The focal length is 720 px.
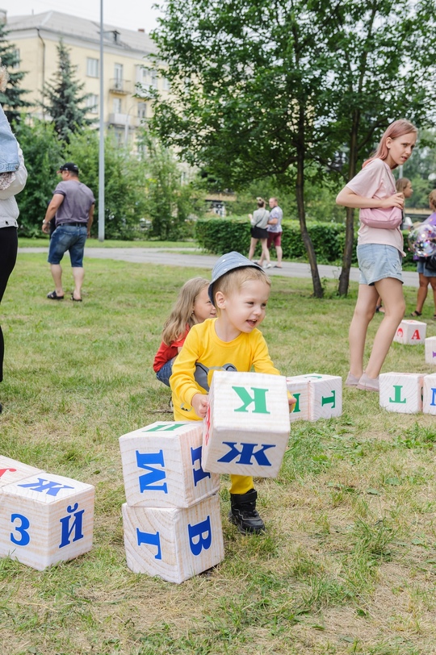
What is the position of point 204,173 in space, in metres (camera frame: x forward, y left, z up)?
(12.16, 0.23, 2.61)

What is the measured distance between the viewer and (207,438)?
248 cm

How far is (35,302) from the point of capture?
394 inches

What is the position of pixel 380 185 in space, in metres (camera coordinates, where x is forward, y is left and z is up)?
(5.31, -1.21, 1.06)

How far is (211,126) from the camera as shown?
424 inches

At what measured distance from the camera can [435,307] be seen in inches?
389

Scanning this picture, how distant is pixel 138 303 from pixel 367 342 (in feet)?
12.6

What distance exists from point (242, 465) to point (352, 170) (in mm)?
9476

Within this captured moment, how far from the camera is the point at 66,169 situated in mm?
9977

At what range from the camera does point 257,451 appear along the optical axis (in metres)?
2.43

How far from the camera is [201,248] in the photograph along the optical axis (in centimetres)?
2680

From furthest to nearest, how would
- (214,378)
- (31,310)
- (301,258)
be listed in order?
(301,258)
(31,310)
(214,378)

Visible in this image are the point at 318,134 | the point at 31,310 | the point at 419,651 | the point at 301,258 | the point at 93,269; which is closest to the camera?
the point at 419,651

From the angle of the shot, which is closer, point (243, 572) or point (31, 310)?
point (243, 572)

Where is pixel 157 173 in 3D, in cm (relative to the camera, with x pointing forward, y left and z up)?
(3450, 290, 740)

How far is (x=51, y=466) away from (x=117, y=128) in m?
60.3

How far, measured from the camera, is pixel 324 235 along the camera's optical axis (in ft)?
73.1

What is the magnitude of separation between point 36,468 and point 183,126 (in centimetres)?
883

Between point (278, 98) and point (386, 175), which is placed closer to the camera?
point (386, 175)

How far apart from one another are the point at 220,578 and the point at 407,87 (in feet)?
30.2

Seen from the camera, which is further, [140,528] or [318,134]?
[318,134]

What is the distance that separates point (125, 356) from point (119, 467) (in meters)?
2.93

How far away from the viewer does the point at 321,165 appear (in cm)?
1188
